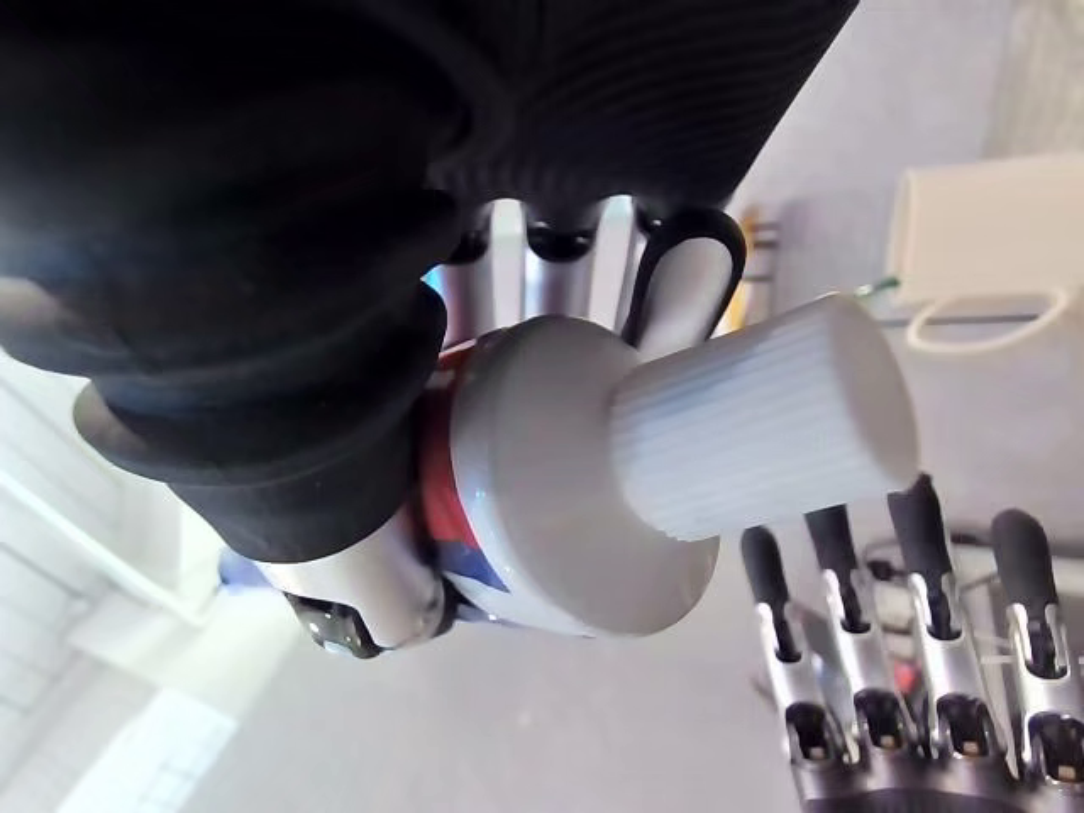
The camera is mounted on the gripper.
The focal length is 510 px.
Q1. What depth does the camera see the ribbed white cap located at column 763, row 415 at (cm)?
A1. Its depth is about 6.5 centimetres.

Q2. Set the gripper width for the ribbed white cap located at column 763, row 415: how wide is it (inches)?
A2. It measures about 1.0 inches.

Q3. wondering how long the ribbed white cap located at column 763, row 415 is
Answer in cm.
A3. Best guess, 4.1 centimetres.

